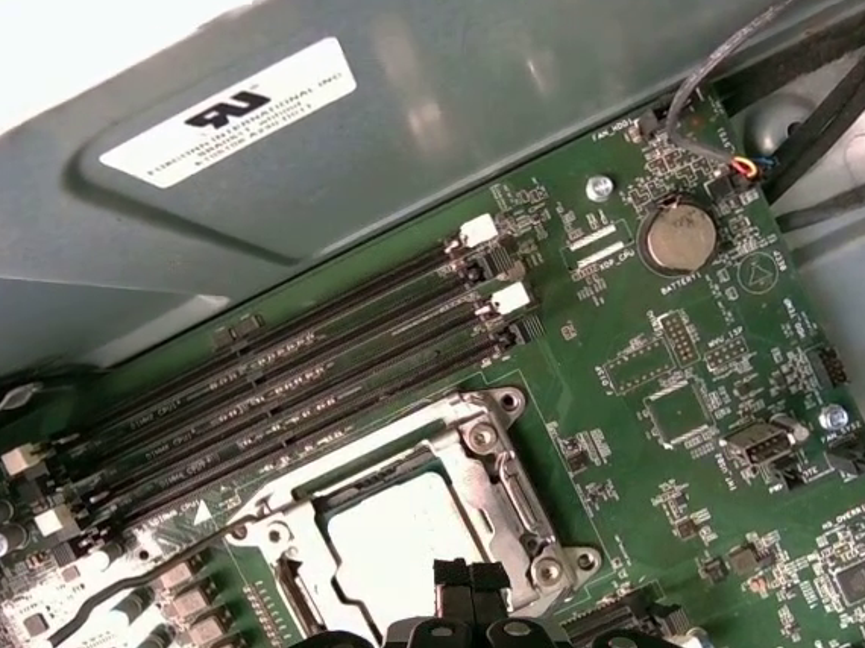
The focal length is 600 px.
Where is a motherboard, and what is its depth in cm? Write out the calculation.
Position in the image: (571, 378)
Edge pixels: (38, 407), (854, 405)
Size in the image = √((854 − 38)² + (407 − 405)²) = 816 px
Real size ≈ 25.4 cm
Distance = focal length × real size / size in the image = 600 × 25.4 / 816 = 18.7 cm
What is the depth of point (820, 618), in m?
0.188
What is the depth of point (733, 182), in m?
0.166
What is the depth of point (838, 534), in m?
0.186
